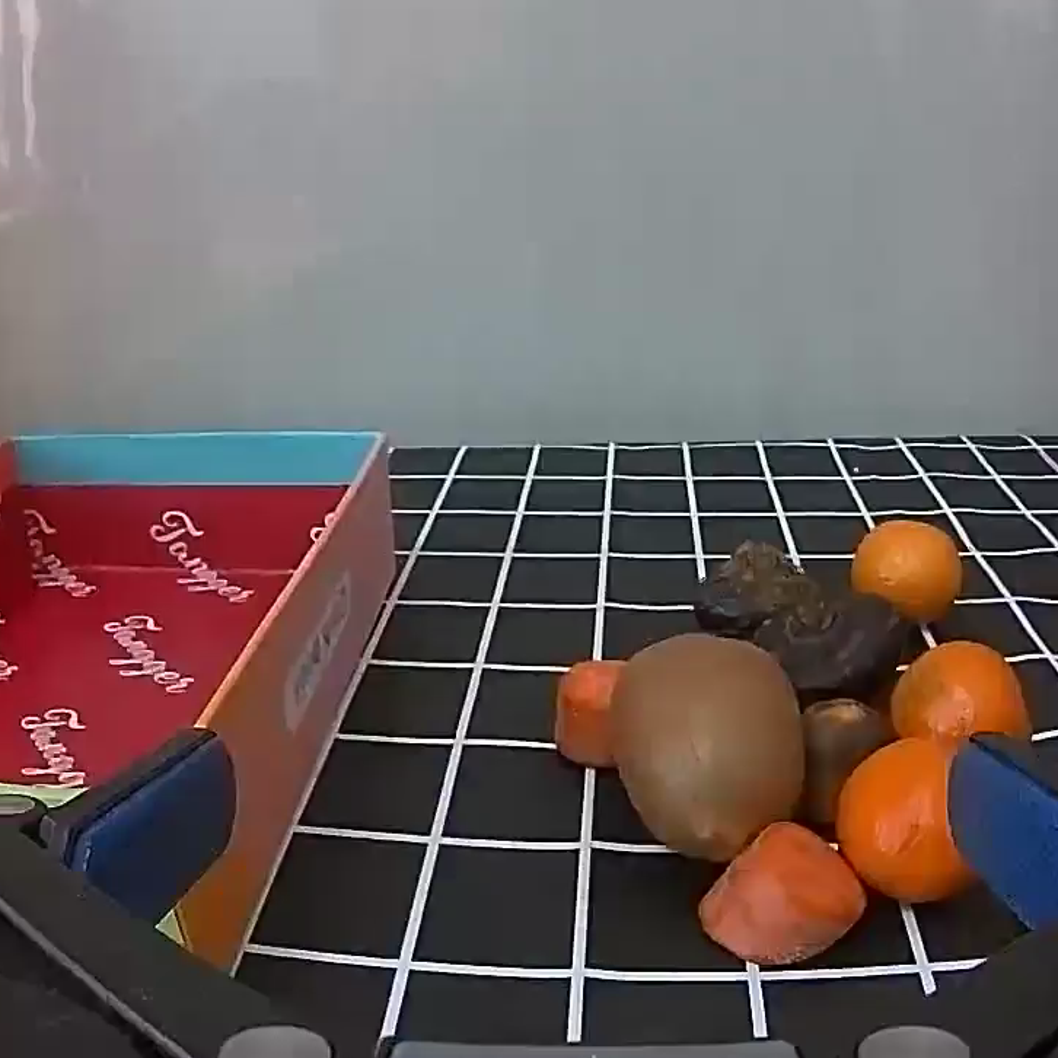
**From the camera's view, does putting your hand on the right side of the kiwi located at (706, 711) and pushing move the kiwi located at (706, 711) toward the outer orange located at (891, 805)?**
No.

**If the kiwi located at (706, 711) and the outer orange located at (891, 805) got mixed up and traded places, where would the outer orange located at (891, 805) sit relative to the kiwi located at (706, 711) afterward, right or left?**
Left.

